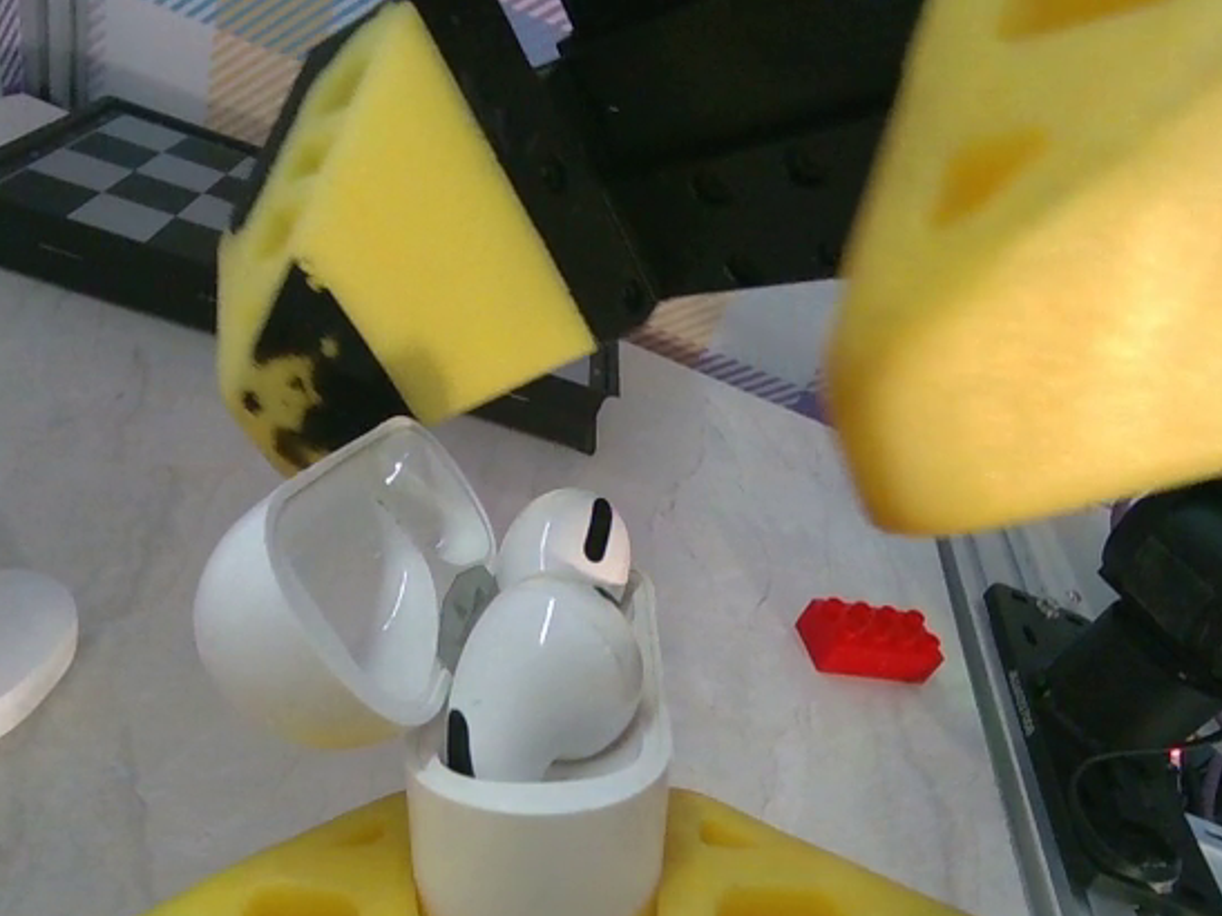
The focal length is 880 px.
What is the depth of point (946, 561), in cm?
54.9
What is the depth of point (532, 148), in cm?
13.1
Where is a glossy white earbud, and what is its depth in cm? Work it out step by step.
Position in the image: (543, 693)
Edges: (454, 679), (642, 679)
Size in pixels = 642 - 454 = 188 px
Real size ≈ 1.4 cm
Depth = focal length × real size / size in pixels = 880 × 1.4 / 188 = 6.6 cm
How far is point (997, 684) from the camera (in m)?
0.45
